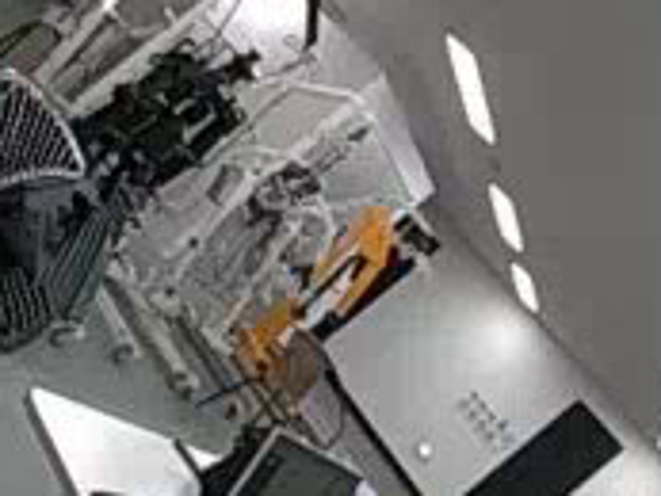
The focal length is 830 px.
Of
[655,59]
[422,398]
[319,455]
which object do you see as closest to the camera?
[319,455]

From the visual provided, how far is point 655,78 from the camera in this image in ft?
11.841

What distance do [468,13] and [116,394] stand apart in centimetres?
301.3

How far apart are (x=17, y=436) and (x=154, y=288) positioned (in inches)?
101.51

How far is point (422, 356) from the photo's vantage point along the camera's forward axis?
8.180 metres

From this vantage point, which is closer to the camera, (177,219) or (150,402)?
(150,402)

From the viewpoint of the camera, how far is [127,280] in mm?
4927

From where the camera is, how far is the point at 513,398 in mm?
8147

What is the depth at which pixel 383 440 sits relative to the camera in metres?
8.111

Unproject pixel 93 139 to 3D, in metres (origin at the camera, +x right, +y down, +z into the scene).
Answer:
(-0.907, -0.420, 3.174)

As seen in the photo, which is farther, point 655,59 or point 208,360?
point 208,360

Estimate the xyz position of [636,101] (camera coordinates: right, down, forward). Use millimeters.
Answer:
(1468, -709, 3922)

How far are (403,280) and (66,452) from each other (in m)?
7.288

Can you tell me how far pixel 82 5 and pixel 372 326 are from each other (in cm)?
509.3

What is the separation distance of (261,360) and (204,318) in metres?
0.818

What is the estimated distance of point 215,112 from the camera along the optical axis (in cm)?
339.1

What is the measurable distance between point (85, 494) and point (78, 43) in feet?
10.037

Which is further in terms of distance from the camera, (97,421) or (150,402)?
(150,402)

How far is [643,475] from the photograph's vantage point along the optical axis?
828.2 cm

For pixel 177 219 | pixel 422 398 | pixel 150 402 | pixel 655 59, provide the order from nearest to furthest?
pixel 655 59, pixel 150 402, pixel 177 219, pixel 422 398

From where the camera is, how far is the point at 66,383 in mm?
3314

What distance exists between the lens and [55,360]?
132.01 inches

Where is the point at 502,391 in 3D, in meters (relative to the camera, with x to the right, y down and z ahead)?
(1.676, 1.391, 8.150)
